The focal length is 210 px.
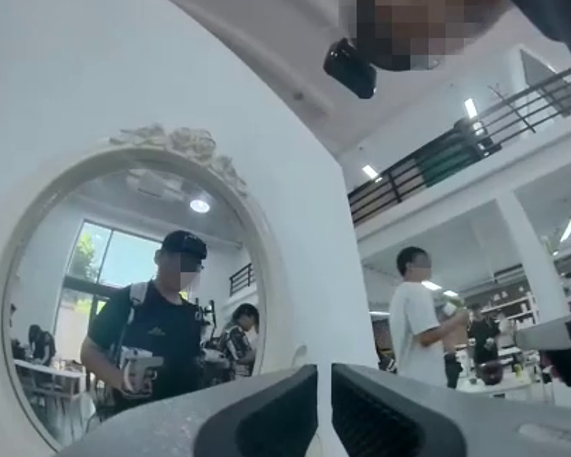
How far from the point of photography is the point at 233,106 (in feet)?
2.198

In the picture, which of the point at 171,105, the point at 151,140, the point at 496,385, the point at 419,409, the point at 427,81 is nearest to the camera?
the point at 419,409

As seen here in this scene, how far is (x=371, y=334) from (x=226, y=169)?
67.6 centimetres

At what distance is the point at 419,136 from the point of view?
380.2 cm

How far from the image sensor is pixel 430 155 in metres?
2.648

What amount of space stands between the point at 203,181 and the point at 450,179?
8.801 feet

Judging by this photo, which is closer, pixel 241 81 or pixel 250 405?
pixel 250 405

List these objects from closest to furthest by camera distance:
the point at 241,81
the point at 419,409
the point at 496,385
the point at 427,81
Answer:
the point at 419,409
the point at 241,81
the point at 496,385
the point at 427,81

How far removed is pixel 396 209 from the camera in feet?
8.544

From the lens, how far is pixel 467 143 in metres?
2.210

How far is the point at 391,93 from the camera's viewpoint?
11.441 feet

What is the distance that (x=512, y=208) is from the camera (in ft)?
4.698

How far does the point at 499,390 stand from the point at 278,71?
5898 mm

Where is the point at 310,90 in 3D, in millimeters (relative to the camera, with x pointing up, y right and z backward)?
(2801, 418, -4023)

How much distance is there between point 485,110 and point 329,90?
9.269ft

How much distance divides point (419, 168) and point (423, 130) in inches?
67.20

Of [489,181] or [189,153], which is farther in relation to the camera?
[489,181]

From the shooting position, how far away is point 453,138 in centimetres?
240.4

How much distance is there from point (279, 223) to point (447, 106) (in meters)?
4.802

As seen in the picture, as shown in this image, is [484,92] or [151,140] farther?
[484,92]

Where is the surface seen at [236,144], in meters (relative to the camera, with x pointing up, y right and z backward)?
(0.230, -0.138, -0.584)

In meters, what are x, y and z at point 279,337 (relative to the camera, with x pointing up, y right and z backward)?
(-0.213, -0.017, -0.387)

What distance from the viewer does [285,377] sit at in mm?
84
